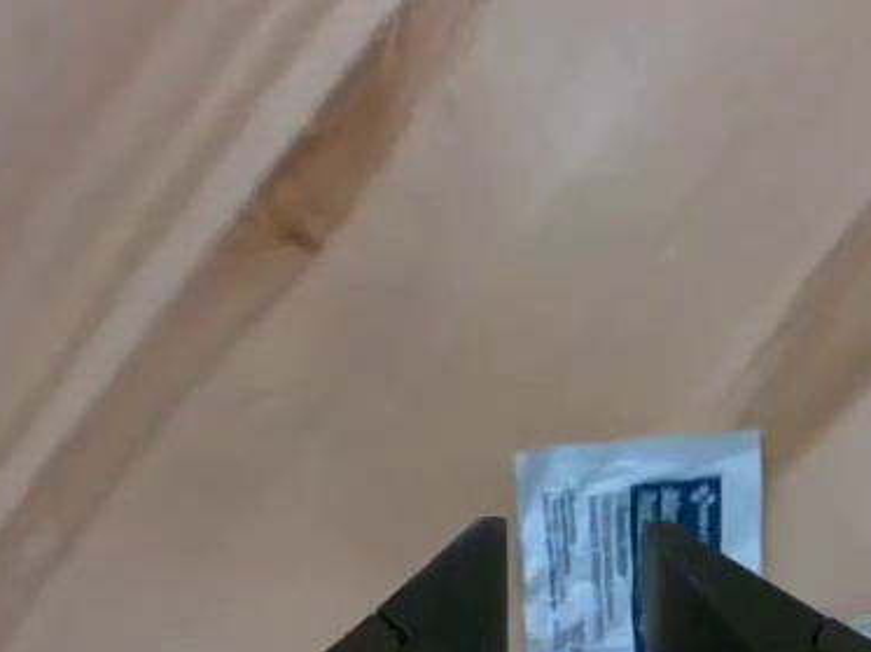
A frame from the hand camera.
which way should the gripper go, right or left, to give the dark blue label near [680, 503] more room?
left
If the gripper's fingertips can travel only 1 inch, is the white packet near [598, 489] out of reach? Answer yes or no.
yes
